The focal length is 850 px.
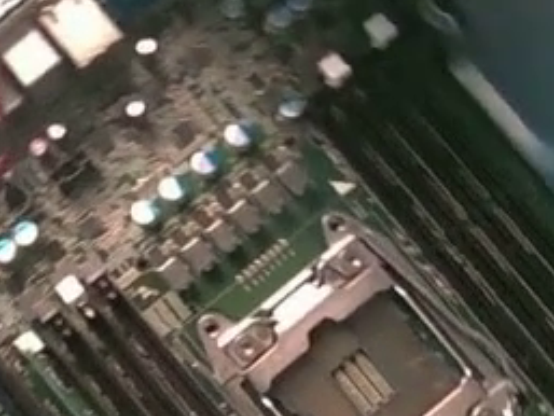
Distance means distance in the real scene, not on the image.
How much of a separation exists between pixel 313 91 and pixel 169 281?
0.261 feet

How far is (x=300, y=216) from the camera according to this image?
0.990 ft

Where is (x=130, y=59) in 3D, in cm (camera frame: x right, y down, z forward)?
(-5.2, -5.3, 30.5)

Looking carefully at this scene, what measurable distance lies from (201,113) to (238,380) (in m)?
0.095

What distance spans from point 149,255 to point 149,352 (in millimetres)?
34

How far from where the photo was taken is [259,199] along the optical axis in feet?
0.967

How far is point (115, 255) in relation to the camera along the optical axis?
0.966 feet

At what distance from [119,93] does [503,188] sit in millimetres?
137

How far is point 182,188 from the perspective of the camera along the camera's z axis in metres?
0.295

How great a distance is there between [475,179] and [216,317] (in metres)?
0.102

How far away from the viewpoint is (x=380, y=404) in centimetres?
29.2

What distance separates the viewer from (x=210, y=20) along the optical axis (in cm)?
31.0

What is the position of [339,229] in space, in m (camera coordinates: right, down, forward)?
(0.021, 0.008, 0.302)

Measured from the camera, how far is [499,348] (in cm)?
29.9

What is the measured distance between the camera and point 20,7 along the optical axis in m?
0.269

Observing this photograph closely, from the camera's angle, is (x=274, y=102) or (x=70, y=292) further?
(x=274, y=102)

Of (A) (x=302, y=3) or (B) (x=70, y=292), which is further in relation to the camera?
(A) (x=302, y=3)

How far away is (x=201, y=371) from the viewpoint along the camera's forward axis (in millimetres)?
287

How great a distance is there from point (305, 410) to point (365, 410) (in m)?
0.021

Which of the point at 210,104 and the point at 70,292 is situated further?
the point at 210,104

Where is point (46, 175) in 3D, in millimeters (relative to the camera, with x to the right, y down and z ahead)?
(-82, -12, 296)
